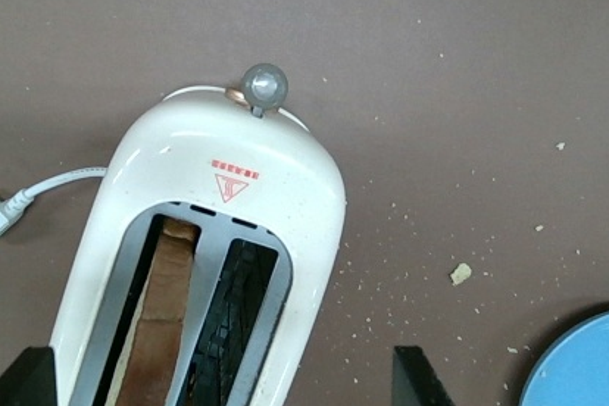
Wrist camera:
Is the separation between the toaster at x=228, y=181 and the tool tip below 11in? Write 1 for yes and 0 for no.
1
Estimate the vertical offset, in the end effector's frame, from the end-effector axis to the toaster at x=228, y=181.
up: 1.3in
